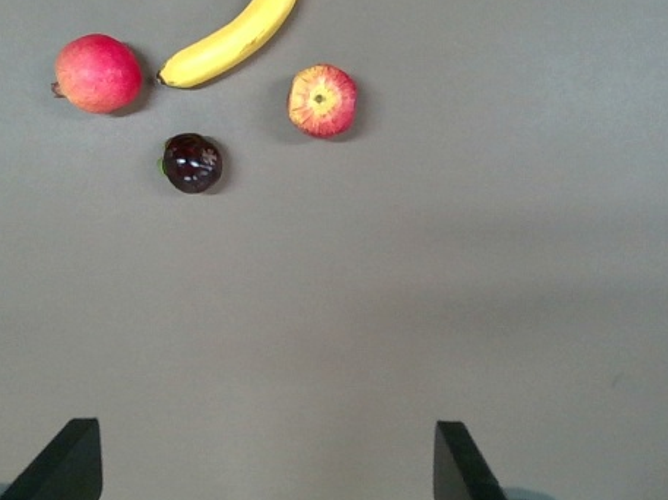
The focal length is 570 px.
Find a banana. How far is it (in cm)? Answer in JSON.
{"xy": [240, 22], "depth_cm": 54.9}
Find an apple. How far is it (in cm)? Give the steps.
Position in the image: (325, 101)
Opposite edges: (314, 135), (331, 66)
Span in the image = sqrt((331 - 314)**2 + (135 - 66)**2) = 71 px
Real span ~ 6.6 cm
Depth = focal length * real span / span in the image = 570 * 6.6 / 71 = 53.0 cm
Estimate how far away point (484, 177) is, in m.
0.600
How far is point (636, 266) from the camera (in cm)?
60.9
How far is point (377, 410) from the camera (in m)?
0.645
